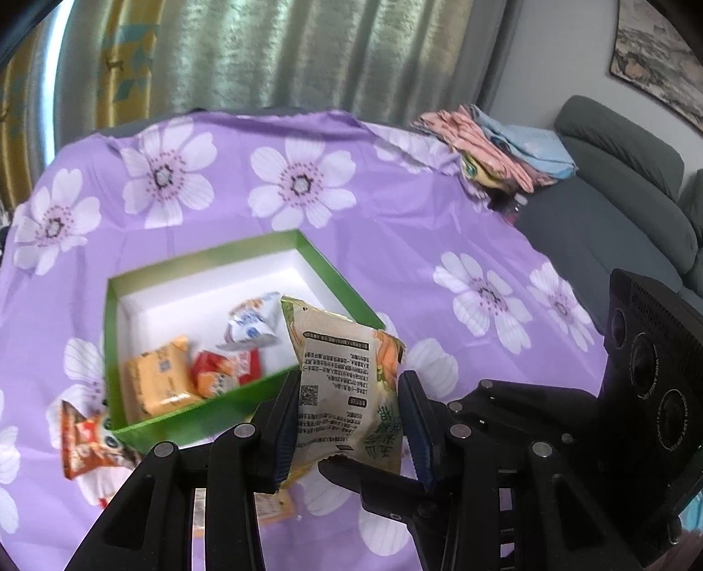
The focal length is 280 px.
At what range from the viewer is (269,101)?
80.3 cm

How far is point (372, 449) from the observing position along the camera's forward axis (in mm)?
105

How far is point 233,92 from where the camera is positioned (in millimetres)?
744

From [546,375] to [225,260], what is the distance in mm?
522

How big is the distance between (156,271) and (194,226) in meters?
0.222

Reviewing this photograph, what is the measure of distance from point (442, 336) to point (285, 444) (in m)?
0.341

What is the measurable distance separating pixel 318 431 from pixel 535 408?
109mm

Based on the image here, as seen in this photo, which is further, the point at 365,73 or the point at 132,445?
the point at 365,73

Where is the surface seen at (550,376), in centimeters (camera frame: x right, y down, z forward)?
(33.6, 14.7, 36.9)

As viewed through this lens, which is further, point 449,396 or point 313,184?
point 313,184

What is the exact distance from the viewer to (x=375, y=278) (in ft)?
1.471

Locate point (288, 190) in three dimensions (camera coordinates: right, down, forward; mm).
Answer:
(-134, -203, 569)

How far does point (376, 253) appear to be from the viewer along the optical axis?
1.642ft

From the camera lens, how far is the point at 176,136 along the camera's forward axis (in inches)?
17.09

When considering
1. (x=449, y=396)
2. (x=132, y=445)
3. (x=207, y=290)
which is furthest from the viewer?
(x=207, y=290)

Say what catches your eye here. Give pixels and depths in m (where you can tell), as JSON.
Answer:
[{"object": "orange packet", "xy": [87, 438]}, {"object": "green box", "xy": [347, 290], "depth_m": 0.316}, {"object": "cream snack packet", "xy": [345, 381], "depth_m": 0.106}]

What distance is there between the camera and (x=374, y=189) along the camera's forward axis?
2.012ft

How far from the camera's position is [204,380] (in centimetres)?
24.2
